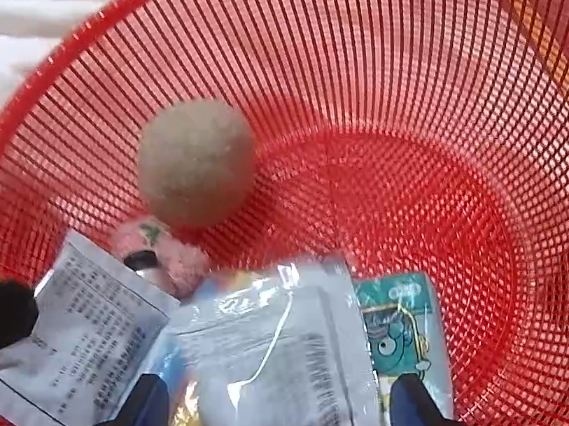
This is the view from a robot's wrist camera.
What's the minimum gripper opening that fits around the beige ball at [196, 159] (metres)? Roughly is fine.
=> 0.06 metres
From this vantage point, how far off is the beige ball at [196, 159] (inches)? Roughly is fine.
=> 8 inches
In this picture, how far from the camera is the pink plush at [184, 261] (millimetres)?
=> 210 millimetres
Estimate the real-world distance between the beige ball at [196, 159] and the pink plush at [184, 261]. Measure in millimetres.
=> 52 millimetres
